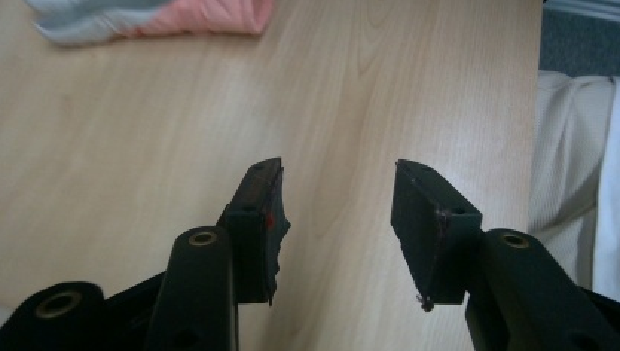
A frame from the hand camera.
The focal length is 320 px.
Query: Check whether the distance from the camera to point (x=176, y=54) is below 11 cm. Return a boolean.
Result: false
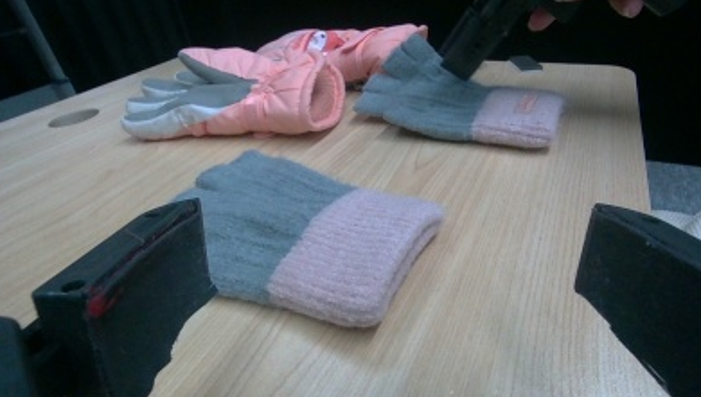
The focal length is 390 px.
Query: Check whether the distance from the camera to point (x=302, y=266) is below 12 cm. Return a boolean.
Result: false
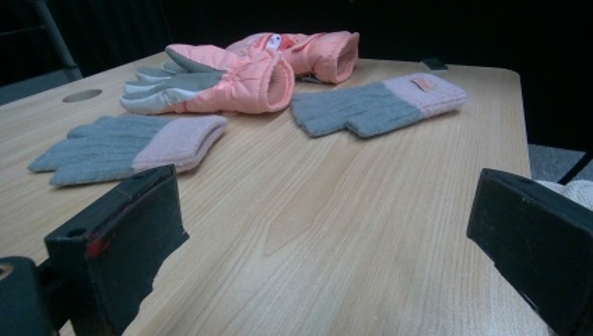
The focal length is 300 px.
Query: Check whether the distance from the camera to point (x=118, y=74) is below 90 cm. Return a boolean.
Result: true
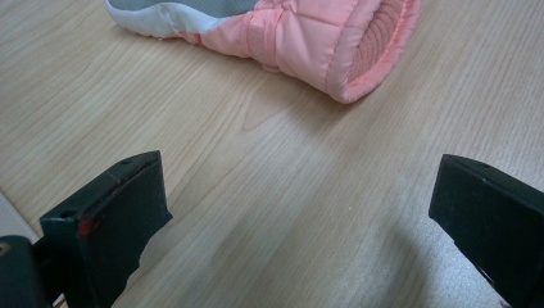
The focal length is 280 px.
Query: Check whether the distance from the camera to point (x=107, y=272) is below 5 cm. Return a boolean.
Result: false
